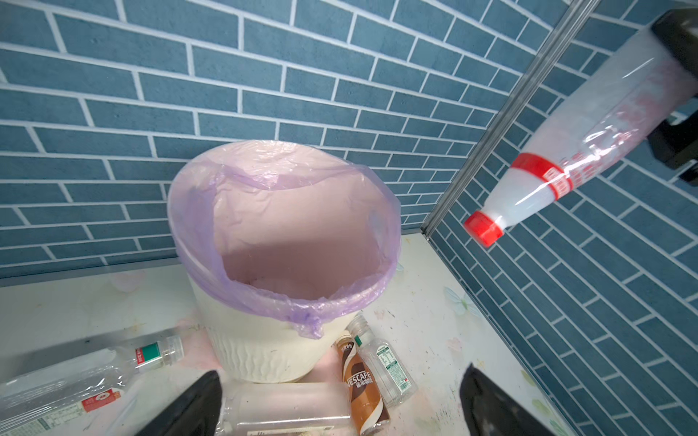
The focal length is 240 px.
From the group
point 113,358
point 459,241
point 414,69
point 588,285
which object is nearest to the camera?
point 113,358

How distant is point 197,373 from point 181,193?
1.015ft

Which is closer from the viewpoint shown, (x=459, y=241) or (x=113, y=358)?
(x=113, y=358)

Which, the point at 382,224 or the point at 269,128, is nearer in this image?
the point at 382,224

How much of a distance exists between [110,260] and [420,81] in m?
0.71

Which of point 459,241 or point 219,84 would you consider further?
point 459,241

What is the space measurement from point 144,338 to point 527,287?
0.87m

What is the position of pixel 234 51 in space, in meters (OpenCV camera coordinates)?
(-0.146, -0.242, 0.338)

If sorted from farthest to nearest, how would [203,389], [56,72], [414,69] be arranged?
[414,69] → [56,72] → [203,389]

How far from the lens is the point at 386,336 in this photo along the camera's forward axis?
0.56 metres

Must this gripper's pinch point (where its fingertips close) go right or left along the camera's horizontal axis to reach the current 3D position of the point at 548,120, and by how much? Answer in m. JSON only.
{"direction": "right", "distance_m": 0.177}

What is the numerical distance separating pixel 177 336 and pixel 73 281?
0.757 feet

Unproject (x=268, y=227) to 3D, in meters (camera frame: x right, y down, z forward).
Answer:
(-0.136, -0.018, 0.461)

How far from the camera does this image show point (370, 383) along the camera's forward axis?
1.376 feet

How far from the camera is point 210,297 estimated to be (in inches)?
8.81

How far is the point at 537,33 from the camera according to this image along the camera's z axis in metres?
0.52

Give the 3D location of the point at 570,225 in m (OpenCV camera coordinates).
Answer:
(0.527, -0.028, 0.558)

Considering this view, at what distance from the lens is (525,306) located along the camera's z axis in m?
0.66

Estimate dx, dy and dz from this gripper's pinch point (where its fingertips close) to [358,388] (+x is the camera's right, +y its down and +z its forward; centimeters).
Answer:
(3.2, 18.5, 31.7)

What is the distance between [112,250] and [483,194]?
91.7 centimetres

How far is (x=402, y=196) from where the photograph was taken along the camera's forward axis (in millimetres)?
740

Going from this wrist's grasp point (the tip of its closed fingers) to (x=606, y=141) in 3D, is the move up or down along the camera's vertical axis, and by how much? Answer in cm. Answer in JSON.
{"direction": "up", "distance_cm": 11.8}

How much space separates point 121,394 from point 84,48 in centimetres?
41.7

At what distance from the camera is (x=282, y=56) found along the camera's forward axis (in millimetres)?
364

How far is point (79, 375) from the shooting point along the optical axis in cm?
32.1

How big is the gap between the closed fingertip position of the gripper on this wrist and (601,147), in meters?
0.24

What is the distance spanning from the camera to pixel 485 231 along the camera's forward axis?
220 mm
